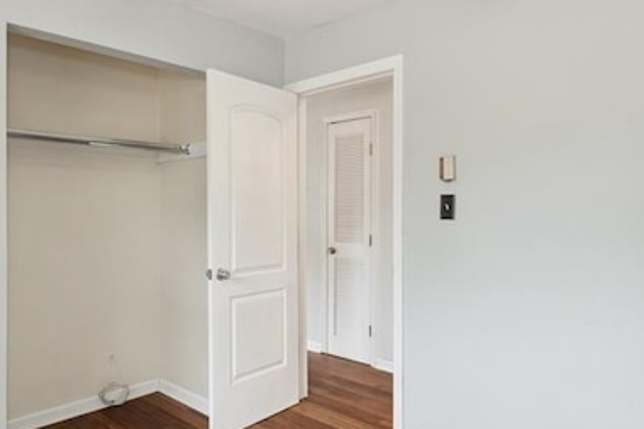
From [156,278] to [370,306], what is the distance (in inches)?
73.5

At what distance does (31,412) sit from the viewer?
2.68 meters

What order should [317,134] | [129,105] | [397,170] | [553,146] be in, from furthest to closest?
[317,134], [129,105], [397,170], [553,146]

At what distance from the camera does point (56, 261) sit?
2.82 metres

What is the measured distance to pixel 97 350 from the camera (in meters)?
3.01

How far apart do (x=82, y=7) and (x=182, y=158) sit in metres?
1.16

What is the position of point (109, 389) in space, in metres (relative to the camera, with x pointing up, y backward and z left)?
(-1.15, -2.99, 1.40)

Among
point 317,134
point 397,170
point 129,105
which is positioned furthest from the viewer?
point 317,134

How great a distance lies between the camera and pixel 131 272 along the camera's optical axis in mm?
3217

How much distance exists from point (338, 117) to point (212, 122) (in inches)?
78.5

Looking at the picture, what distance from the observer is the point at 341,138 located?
4474 millimetres

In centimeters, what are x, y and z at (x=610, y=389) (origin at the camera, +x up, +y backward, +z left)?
(-73, -216, -118)

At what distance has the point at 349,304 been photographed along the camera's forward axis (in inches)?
174

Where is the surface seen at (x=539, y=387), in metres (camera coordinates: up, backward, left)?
(-0.79, -2.33, -0.97)

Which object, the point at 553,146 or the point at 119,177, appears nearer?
the point at 553,146

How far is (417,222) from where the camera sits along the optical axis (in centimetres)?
268

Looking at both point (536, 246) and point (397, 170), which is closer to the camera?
point (536, 246)

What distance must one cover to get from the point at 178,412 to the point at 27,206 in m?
1.61

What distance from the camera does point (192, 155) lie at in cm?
309

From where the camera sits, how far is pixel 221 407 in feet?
8.73

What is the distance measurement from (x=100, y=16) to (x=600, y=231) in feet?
8.19

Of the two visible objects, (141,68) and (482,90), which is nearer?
(482,90)

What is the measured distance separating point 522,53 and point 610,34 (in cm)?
34
